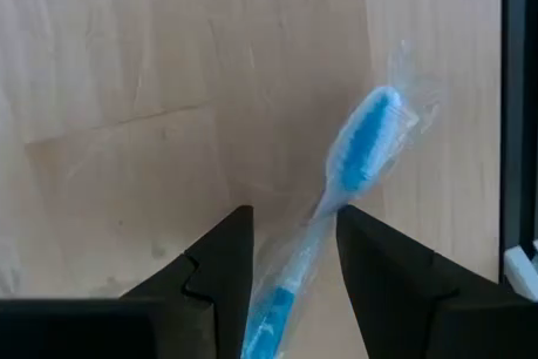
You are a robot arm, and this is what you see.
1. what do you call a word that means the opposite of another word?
it's called an antonym.
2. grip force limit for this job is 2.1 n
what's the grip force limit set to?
2.1 n
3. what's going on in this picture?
a black gripper is positioned around a wrapped blue toothbrush lying on a light wooden surface.
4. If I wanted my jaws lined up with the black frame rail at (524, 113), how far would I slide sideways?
Right: 8.0 centimeters.
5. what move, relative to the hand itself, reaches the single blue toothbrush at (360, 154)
Right: 2.0 centimeters; up: 1.7 centimeters; forward: 0.6 centimeters.
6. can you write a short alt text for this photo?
a blue and white toothbrush in clear plastic wrap lies between two black gripper fingers on a wooden surface.
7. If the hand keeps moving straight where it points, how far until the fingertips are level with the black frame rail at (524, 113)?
2.8 centimeters.
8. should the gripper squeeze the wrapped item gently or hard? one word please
gently
